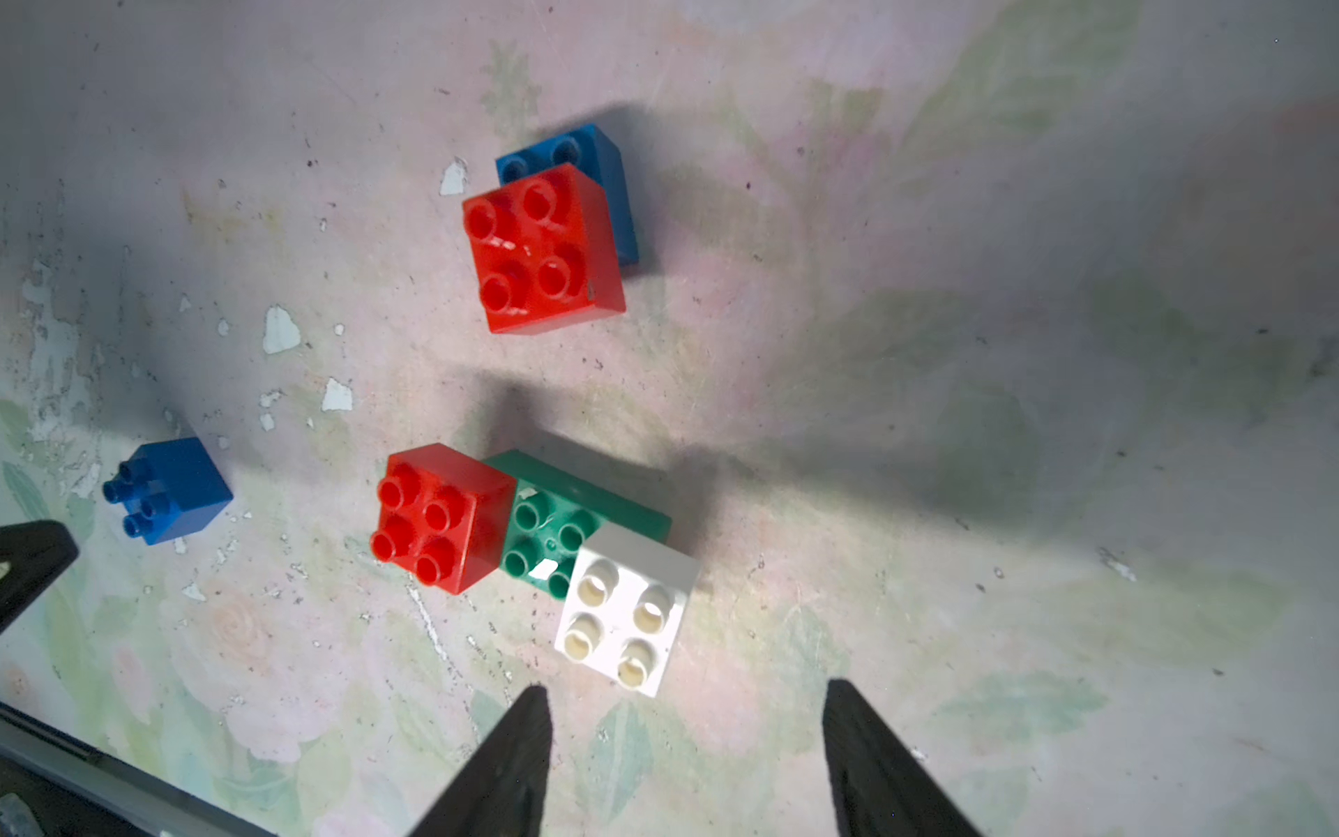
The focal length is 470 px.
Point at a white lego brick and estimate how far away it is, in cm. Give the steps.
Position in the image: (634, 579)
Edges: (570, 589), (679, 626)
Apparent size = sqrt((679 - 570)^2 + (626 - 589)^2) = 115 px
Actual size: about 3.0 cm
Depth = focal length * actual size / apparent size = 470 * 3.0 / 115 = 12.3 cm
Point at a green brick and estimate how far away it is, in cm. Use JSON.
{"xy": [560, 507], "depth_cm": 14.9}
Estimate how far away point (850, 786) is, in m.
0.08
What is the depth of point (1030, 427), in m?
0.13
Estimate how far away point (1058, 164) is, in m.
0.12
